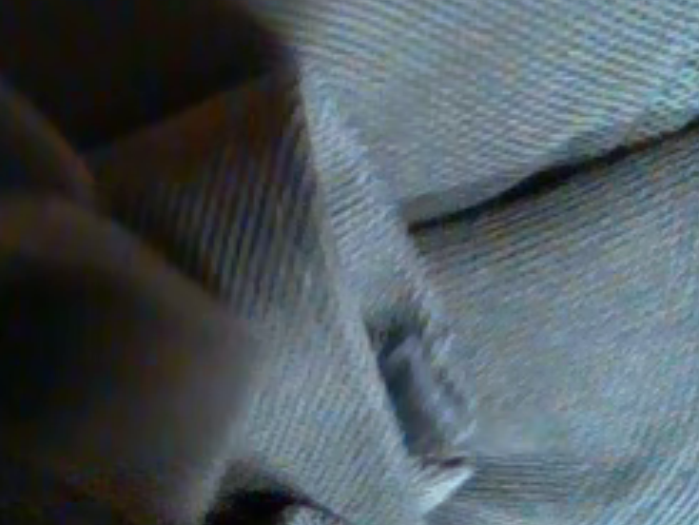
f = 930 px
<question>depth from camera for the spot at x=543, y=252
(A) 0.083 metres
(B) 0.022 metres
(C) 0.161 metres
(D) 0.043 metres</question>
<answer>A</answer>
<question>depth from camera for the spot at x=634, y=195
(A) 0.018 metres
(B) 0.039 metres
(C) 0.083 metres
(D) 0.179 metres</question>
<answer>C</answer>
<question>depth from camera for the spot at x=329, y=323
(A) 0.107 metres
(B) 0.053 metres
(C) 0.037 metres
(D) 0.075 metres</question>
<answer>D</answer>
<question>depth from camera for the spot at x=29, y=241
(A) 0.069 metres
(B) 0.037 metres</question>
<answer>A</answer>
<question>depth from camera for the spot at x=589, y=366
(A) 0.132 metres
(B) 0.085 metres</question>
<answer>B</answer>
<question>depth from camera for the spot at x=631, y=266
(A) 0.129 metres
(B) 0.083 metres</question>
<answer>B</answer>
